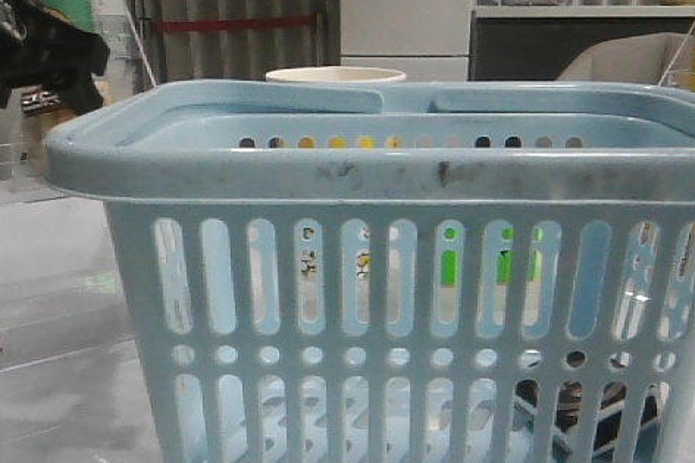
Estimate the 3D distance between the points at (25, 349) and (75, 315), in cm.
5.9
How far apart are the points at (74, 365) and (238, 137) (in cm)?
19.8
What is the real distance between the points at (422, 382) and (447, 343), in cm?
2.2
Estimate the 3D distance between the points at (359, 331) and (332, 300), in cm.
1.9
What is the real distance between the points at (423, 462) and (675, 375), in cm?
11.9
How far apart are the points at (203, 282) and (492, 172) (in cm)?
12.7
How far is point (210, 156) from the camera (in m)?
0.262
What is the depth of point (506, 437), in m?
0.332
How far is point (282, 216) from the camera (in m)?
0.290
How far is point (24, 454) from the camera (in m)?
0.408
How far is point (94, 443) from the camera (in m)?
0.418
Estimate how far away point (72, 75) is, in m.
0.475
